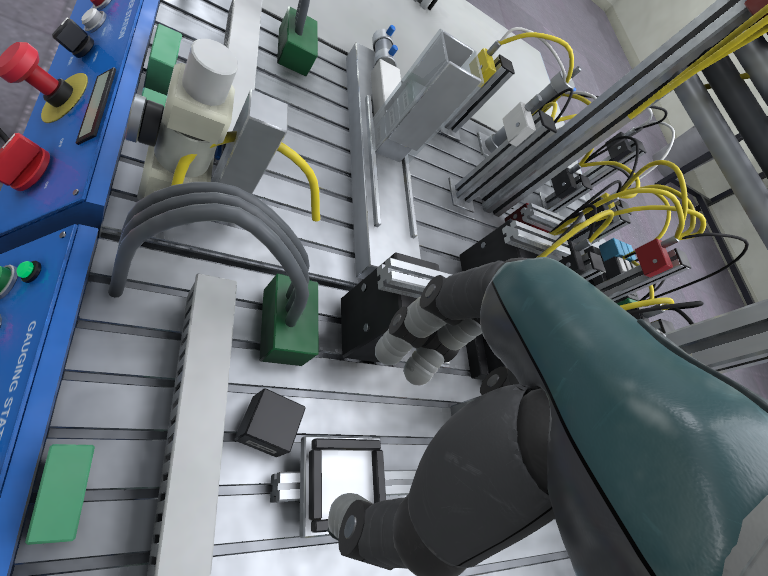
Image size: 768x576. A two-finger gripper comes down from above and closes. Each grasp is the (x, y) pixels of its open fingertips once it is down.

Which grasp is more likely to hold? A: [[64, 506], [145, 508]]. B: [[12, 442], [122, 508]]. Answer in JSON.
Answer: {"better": "B", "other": "finger_hits_object"}

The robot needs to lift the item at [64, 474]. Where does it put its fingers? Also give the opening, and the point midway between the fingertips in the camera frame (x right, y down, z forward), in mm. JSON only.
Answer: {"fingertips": [[14, 496], [104, 495]], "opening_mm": 45, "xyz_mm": [-195, 126, 270]}

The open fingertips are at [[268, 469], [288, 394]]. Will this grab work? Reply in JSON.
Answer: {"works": true}

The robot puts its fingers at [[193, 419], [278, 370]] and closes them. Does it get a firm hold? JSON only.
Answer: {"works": false, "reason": "slips"}

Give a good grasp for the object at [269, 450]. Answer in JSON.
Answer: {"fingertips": [[256, 470], [275, 384]]}

